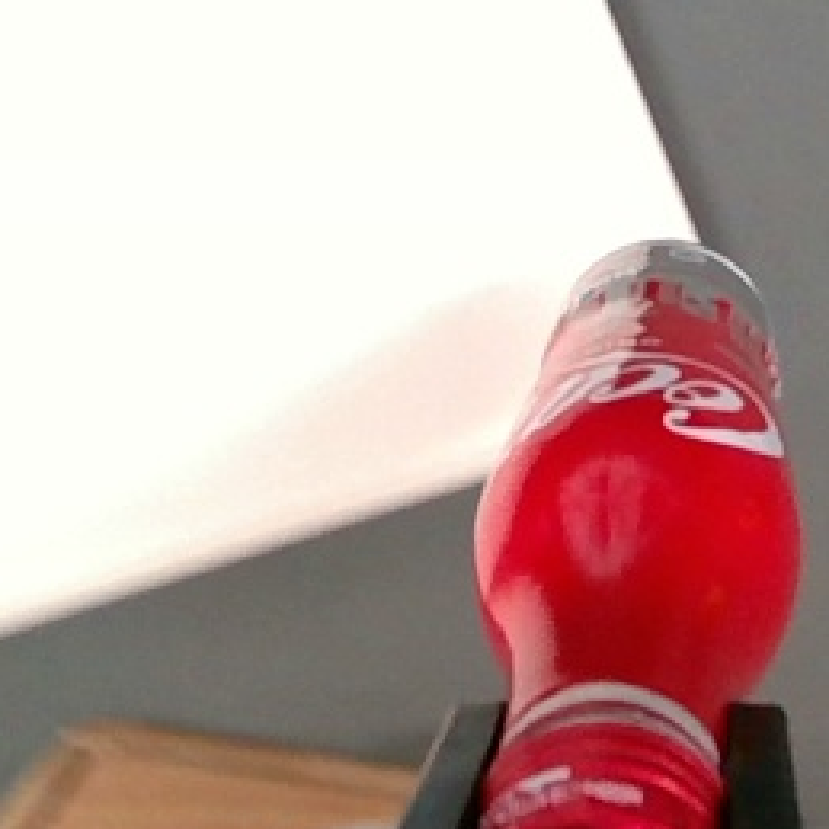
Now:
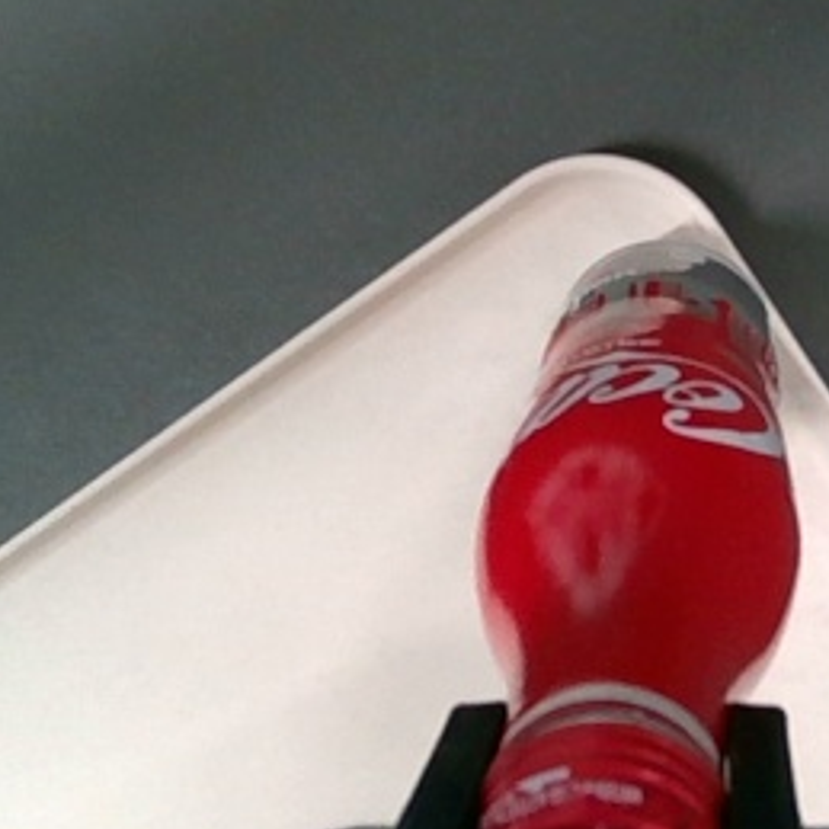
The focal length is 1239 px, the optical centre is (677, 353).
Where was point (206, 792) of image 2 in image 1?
[17, 135]
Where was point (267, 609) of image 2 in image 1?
out of view
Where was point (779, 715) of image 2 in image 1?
on the gripper
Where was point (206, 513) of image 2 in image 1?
out of view
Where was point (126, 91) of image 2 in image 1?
out of view
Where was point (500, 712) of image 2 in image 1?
on the gripper
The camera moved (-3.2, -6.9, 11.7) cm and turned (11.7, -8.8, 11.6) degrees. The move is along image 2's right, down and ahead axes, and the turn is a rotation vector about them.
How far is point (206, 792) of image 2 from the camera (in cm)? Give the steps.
Match in image 1: (17, 135)
Lens distortion: small
With the camera's turn undone = (17, 135) rotated by (-11.7, 8.8, -11.6) degrees = (243, 504)
Parallax in y = 504 - 792 = -288 px
Pixels from centre = 504 - 353 = 151 px
Depth = (focal length * move down - pixels from centre * move ahead) / parallax = (1239 * (-6.9) - 151 * 11.7) / (-288) = (-8549.1 - 1766.7) / (-288) = -10315.8 / (-288) = 35.8 cm
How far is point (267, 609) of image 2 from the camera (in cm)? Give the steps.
Match in image 1: out of view, so can't triangulate
Depth by eye ~ 33.7 cm
